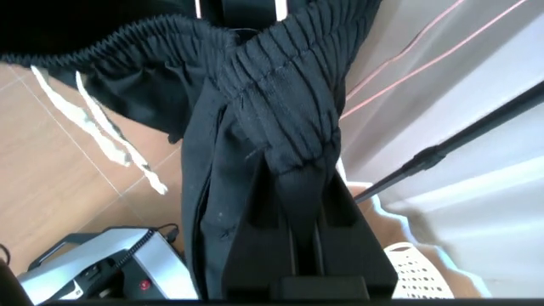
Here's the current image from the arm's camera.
| point <425, 104> z distance from camera | 0.739 meters |
| point <507, 33> distance to camera | 0.506 meters |
| depth of point <538, 184> | 0.670 meters |
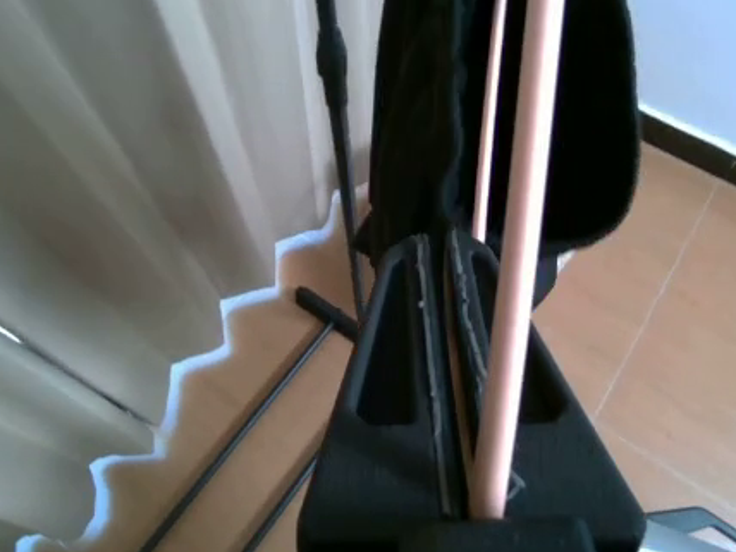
| point <117, 300> z distance from camera | 1.052 meters |
| point <243, 535> distance to camera | 1.158 meters |
| depth of point <310, 171> | 1.302 meters |
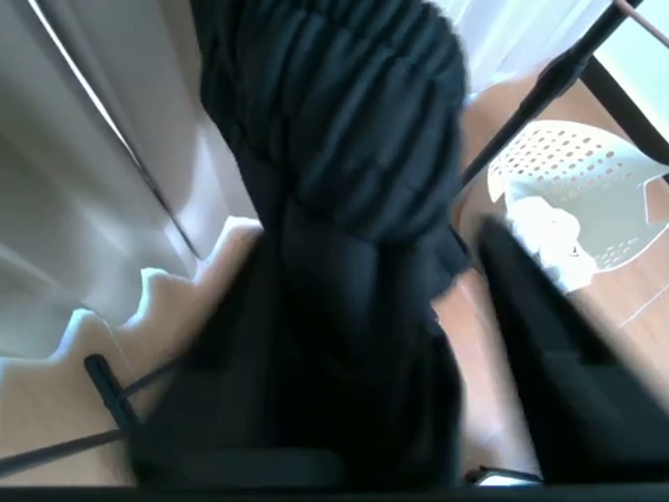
| point <102, 38> z distance from camera | 0.505 meters |
| point <501, 446> distance to camera | 1.157 meters |
| depth of point <460, 338> | 1.238 meters |
